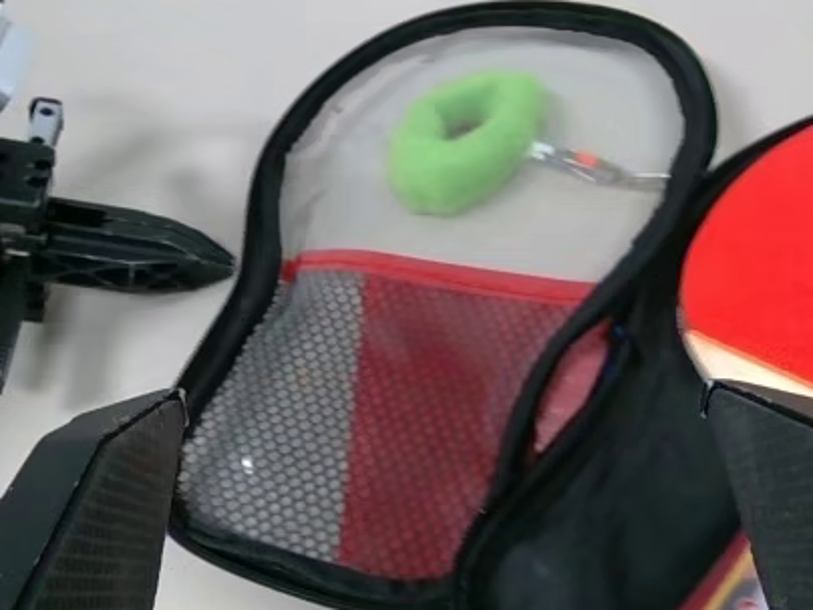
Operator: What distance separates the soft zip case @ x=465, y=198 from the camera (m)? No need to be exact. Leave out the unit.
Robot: 0.32
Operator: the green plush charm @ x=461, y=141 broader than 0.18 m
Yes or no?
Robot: No
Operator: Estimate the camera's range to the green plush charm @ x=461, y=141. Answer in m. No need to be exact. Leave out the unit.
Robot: 0.32
